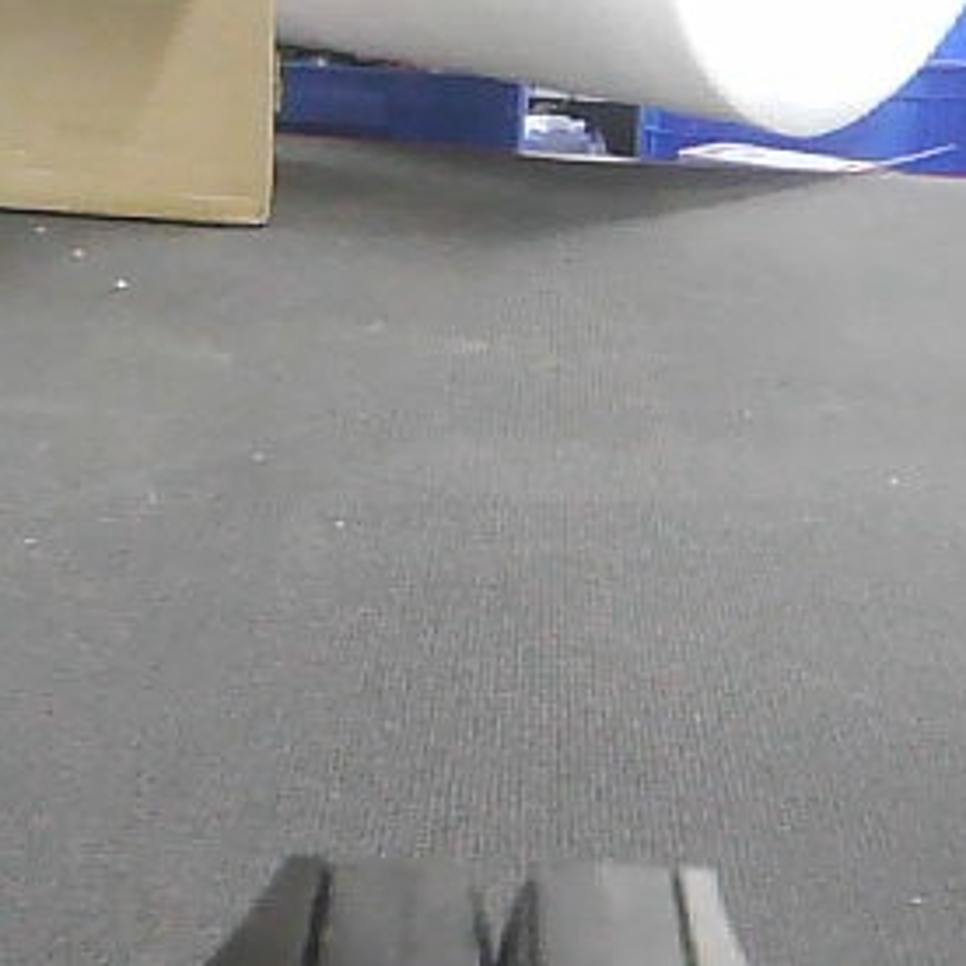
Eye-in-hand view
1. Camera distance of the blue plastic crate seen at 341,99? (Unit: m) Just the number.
1.333
